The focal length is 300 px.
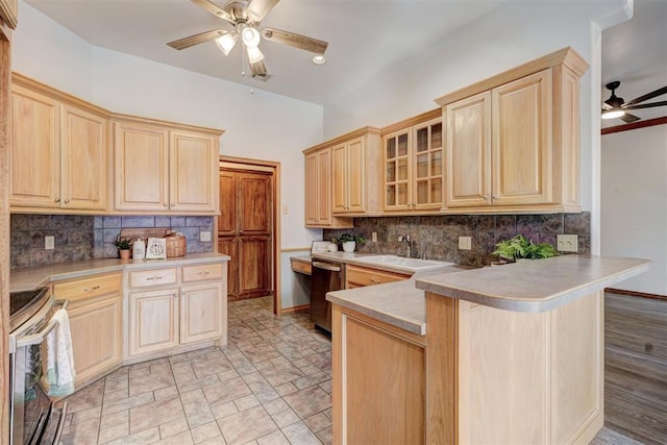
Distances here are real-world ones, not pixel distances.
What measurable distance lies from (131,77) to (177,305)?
97.6 inches

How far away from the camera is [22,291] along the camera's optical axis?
5.58 feet

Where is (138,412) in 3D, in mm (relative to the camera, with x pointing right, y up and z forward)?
(-1324, -1285, 2051)

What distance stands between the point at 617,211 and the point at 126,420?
676 centimetres

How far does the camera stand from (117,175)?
287cm

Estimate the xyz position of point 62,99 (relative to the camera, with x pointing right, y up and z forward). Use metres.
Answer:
(-2.14, 0.97, 2.39)

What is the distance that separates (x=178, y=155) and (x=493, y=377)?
327cm

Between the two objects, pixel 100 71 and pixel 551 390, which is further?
pixel 100 71

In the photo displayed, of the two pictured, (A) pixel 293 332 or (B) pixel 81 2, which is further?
(A) pixel 293 332

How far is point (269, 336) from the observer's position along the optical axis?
11.3ft

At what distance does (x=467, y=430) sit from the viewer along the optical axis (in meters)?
1.00

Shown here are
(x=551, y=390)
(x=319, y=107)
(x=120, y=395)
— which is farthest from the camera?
(x=319, y=107)

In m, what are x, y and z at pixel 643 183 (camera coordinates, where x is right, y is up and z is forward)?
(4.70, 0.58, 4.59)

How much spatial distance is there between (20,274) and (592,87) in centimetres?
412

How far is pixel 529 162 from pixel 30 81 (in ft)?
11.4

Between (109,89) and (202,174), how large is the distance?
4.10ft

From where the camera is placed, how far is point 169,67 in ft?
11.3

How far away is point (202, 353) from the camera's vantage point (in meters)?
2.99

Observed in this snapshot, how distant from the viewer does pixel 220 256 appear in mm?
3162

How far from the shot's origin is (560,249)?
2094 millimetres

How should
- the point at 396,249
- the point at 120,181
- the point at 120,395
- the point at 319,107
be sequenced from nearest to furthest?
the point at 120,395, the point at 120,181, the point at 396,249, the point at 319,107

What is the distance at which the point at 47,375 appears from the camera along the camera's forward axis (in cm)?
147

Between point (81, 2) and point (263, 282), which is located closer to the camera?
point (81, 2)
